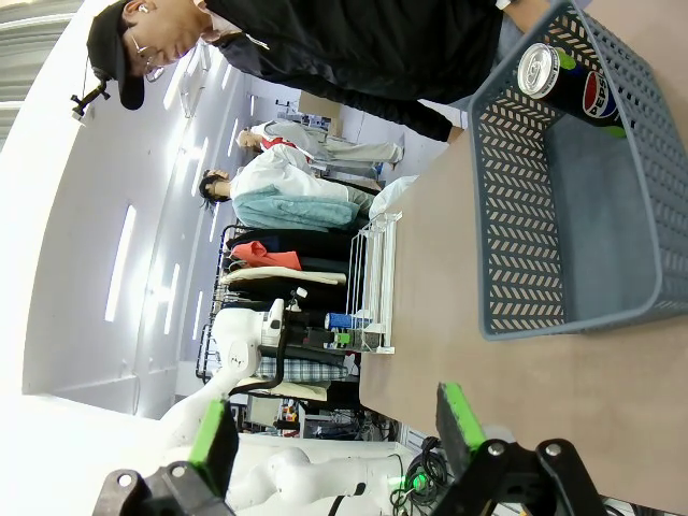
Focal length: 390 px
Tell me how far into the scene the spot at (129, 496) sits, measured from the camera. approximately 3.0 inches
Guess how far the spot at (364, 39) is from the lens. approximately 24.2 inches
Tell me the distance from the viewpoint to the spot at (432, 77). approximately 26.6 inches
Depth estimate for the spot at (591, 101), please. approximately 11.1 inches
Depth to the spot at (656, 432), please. approximately 9.5 inches
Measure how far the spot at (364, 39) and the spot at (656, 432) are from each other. approximately 27.9 inches
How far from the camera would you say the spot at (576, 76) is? approximately 10.7 inches
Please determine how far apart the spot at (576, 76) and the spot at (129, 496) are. approximately 15.7 inches
